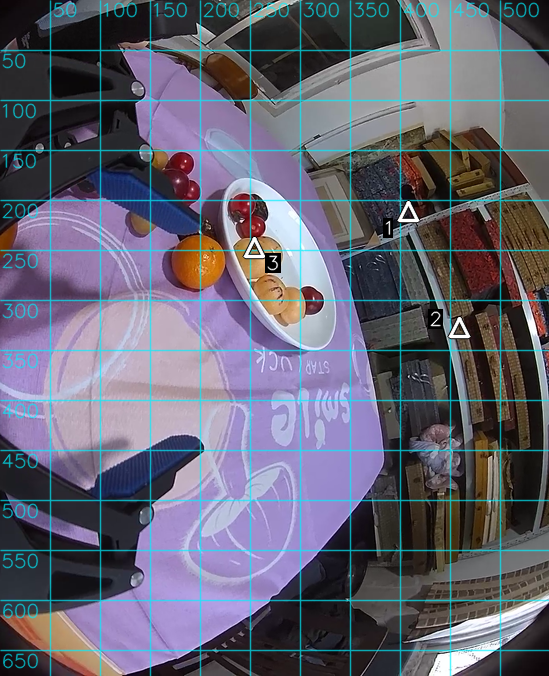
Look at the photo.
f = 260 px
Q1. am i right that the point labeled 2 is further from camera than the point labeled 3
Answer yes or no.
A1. Yes

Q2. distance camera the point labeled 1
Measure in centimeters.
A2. 126.5 centimetres.

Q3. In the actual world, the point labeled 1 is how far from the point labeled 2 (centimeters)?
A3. I'd say 74.6 centimetres.

